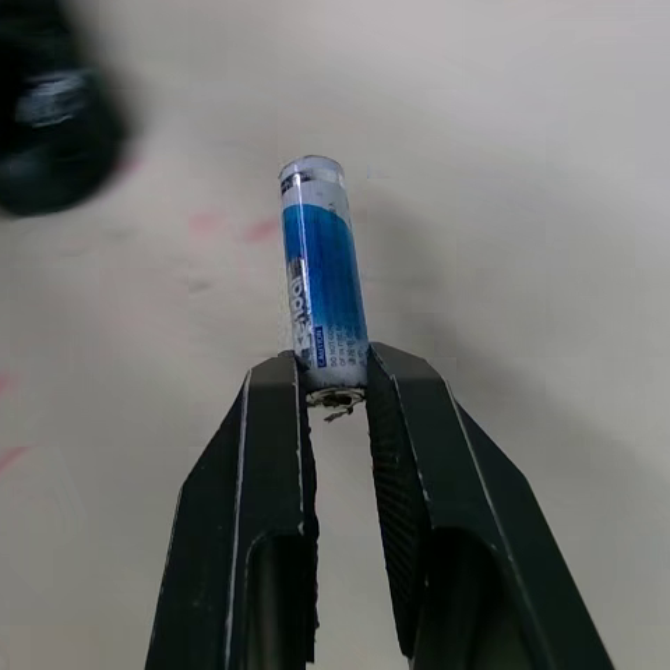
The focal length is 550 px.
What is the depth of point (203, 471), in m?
0.067
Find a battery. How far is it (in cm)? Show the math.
Pixel: (321, 291)
Opposite edges: (286, 277), (357, 269)
Size in pixels = √((357 - 286)² + (277 - 269)²) = 71 px
Physical size ≈ 1.4 cm
Distance = focal length · physical size / size in pixels = 550 · 1.4 / 71 = 10.8 cm
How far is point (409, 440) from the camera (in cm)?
6.6
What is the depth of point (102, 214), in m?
0.177
